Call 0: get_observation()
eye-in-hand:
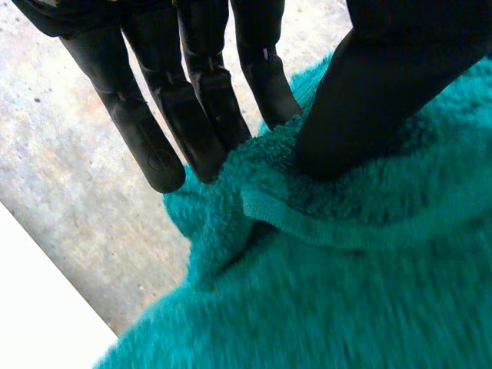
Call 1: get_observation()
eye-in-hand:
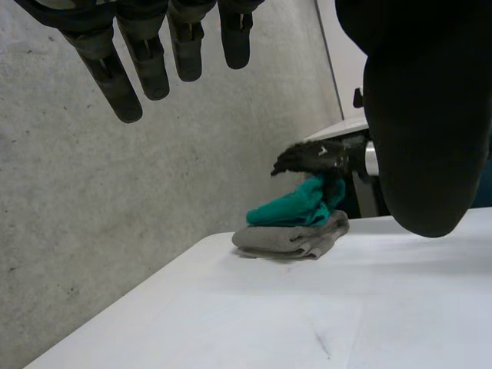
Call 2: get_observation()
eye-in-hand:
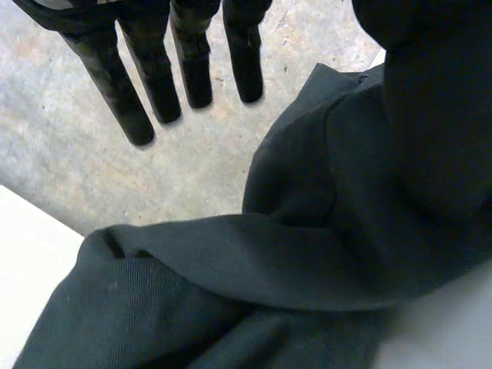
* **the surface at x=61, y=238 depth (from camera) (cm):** 40.4
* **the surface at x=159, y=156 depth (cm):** 42.9
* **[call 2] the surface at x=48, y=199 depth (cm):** 42.2
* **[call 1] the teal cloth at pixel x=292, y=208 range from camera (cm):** 61.0
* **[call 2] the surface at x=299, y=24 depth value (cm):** 43.1
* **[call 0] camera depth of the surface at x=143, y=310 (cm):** 38.9
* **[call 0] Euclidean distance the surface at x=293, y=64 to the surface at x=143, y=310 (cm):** 40.1
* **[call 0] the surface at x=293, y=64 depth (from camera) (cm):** 44.5
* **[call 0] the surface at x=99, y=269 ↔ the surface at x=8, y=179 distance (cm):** 17.7
